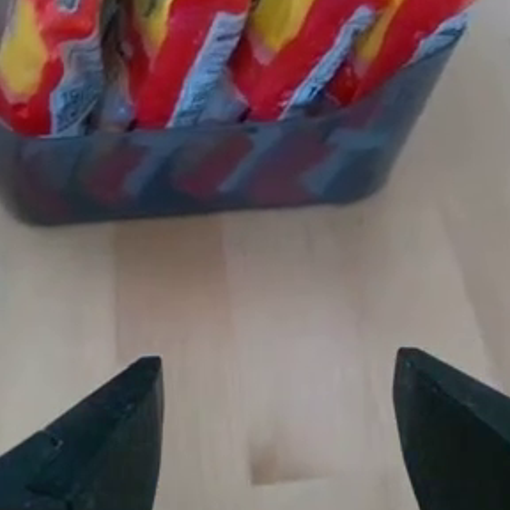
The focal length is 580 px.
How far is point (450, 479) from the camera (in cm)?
8.4
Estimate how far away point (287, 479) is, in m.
0.186
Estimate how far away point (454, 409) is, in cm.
8.2
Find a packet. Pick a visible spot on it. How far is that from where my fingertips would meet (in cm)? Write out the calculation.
Where the fingertips would meet: pixel (276, 388), depth ~ 10.9 cm
Packet: pixel (48, 77), depth ~ 18.6 cm
Ahead = object depth - fingertip depth = 18.6 - 10.9 = 7.7 cm
Right of the fingertips ~ -6.6 cm
Down from the fingertips ~ -8.8 cm
Distance = sqrt(ahead**2 + right**2 + down**2) = sqrt(7.7**2 + (-6.6)**2 + (-8.8)**2) = 13.4 cm
